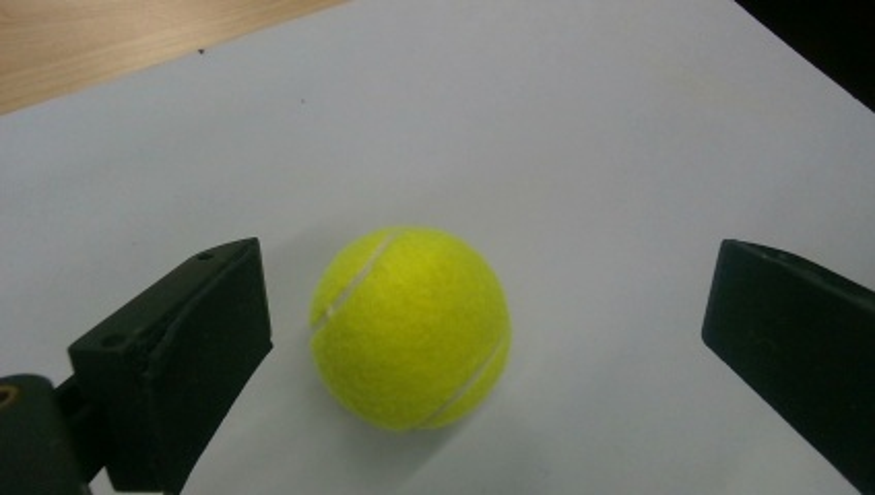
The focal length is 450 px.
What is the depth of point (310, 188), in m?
0.202
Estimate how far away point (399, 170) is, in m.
0.218
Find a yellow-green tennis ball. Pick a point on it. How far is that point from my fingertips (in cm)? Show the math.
Where the fingertips would meet: at (478, 273), depth ≈ 11.2 cm
Yellow-green tennis ball: at (409, 314), depth ≈ 12.1 cm
Forward = object depth - fingertip depth = 12.1 - 11.2 = 0.9 cm
Right of the fingertips ≈ -1.8 cm
Down from the fingertips ≈ 1.2 cm
Straight-line distance = sqrt(forward^2 + right^2 + down^2) = sqrt(0.9^2 + (-1.8)^2 + 1.2^2) = 2.3 cm
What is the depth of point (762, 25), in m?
0.361
